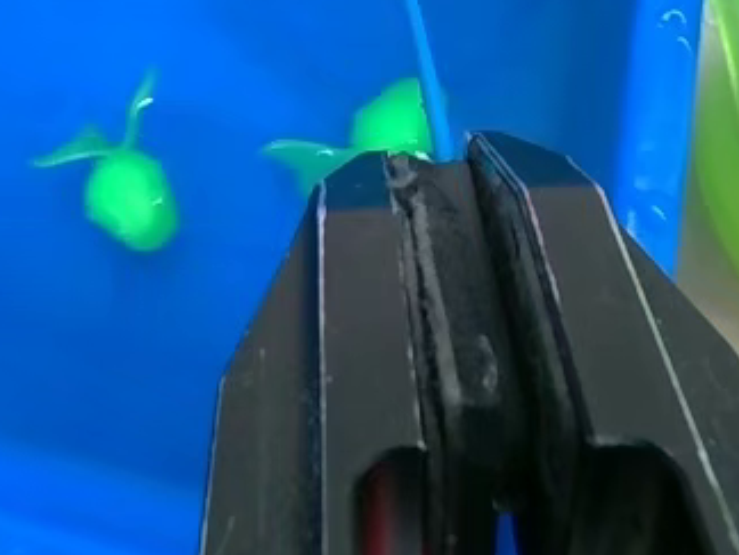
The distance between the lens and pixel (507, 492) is 6.5 cm.
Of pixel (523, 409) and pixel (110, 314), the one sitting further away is pixel (110, 314).
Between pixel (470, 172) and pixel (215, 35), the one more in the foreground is pixel (470, 172).
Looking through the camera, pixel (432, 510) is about 6.3 cm away.
